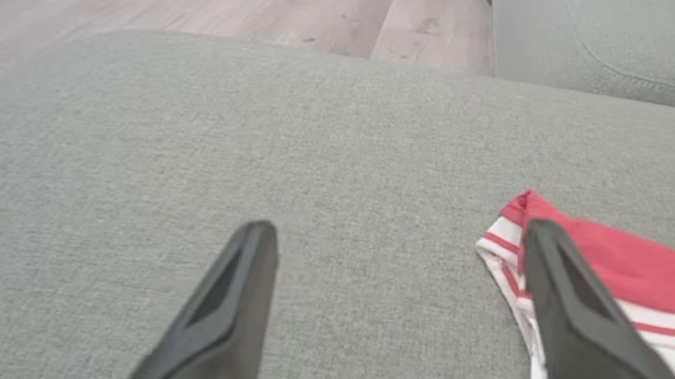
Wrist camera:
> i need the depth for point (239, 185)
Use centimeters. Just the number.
30.7
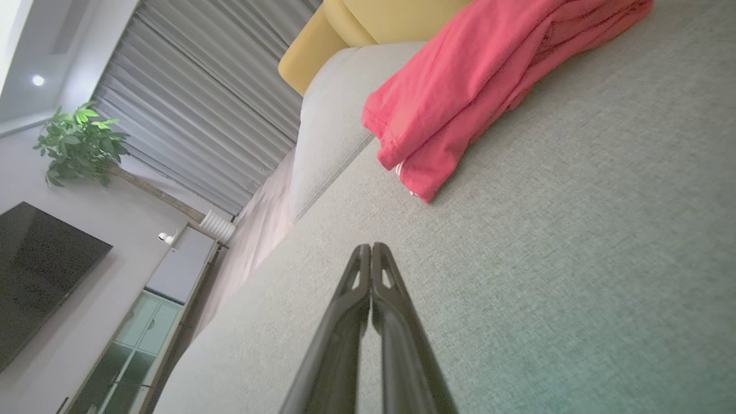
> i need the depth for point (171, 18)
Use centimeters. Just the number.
280.1
